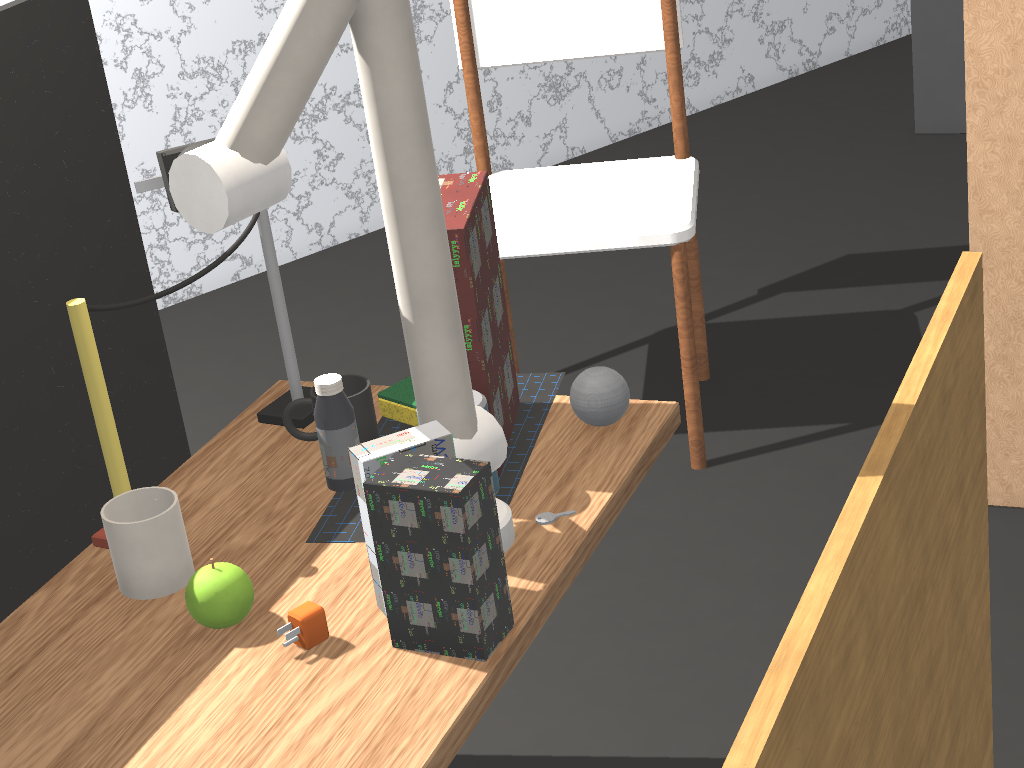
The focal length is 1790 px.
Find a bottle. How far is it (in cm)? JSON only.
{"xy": [335, 431], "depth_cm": 192.3}
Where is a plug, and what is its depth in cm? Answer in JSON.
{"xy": [305, 626], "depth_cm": 165.2}
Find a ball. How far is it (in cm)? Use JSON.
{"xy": [599, 396], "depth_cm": 197.9}
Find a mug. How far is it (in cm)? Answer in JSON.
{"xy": [148, 542], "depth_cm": 176.7}
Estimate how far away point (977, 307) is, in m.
1.84
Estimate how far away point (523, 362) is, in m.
3.75
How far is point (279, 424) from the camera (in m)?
2.13
